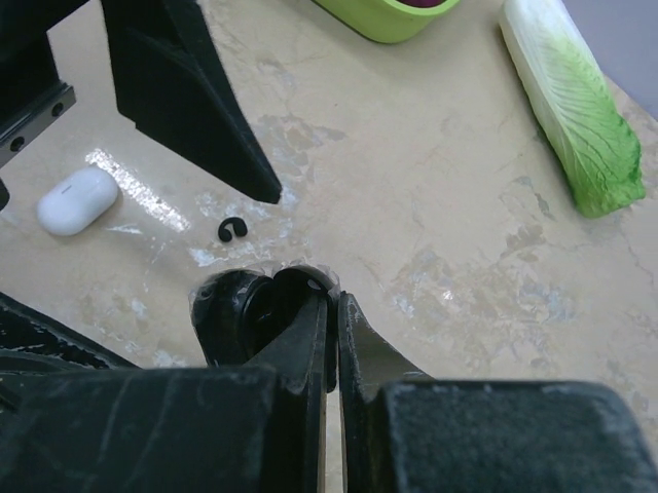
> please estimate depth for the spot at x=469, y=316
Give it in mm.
Somewhere near 434 mm.
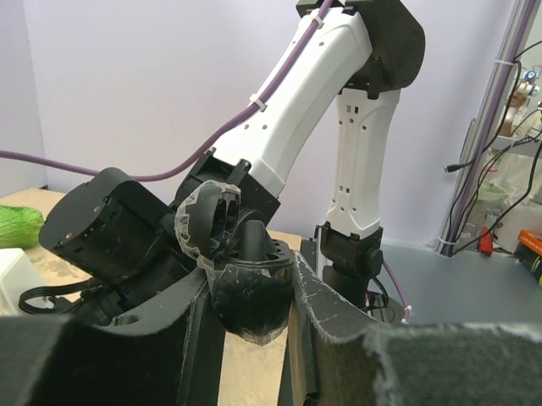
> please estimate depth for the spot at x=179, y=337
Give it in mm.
Somewhere near 65 mm.
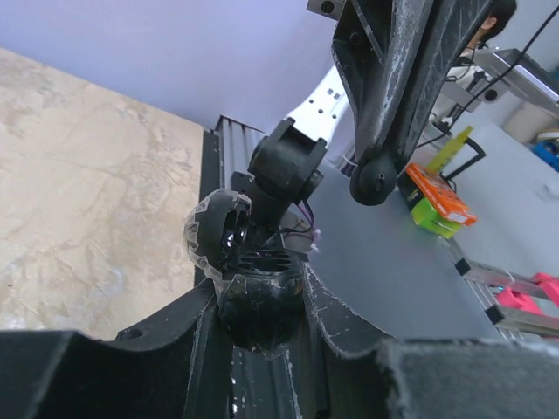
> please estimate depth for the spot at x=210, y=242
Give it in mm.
Somewhere near 93 mm.
